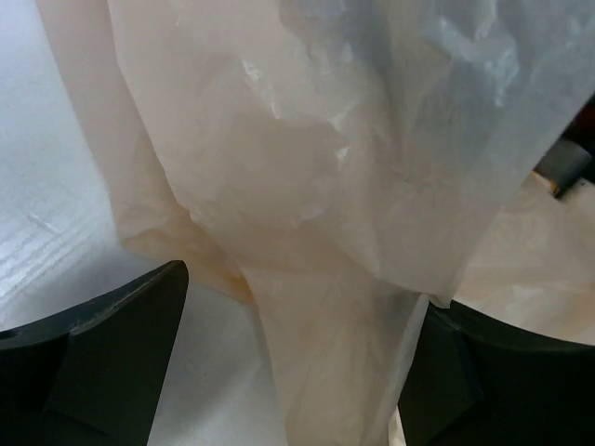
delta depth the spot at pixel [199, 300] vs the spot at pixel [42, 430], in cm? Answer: Approx. 9.3 centimeters.
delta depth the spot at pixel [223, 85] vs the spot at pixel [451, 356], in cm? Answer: Approx. 8.9 centimeters.
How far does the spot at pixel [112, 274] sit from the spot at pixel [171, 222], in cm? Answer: Approx. 3.1 centimeters.
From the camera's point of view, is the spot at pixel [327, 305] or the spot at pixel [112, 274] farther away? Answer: The spot at pixel [327, 305].
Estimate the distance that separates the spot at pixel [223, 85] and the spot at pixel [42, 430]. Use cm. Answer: Approx. 14.4 centimeters.
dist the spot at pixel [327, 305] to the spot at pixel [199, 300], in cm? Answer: Approx. 5.9 centimeters.
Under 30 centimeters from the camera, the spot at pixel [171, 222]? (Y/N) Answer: Y.
